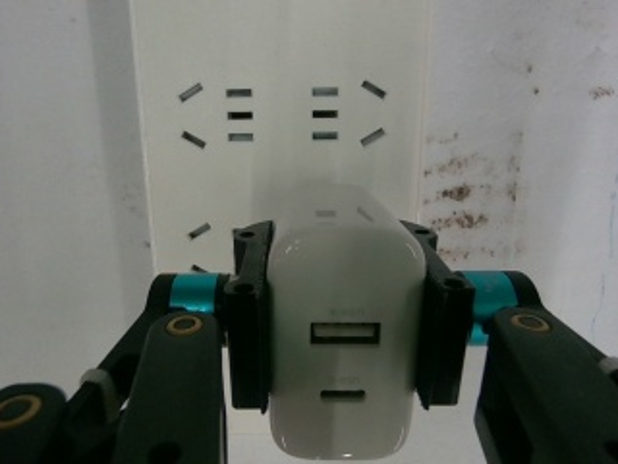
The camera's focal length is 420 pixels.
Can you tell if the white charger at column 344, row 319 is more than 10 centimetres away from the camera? no
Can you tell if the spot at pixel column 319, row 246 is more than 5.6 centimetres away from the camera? yes
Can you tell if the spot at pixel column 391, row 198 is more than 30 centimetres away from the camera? no
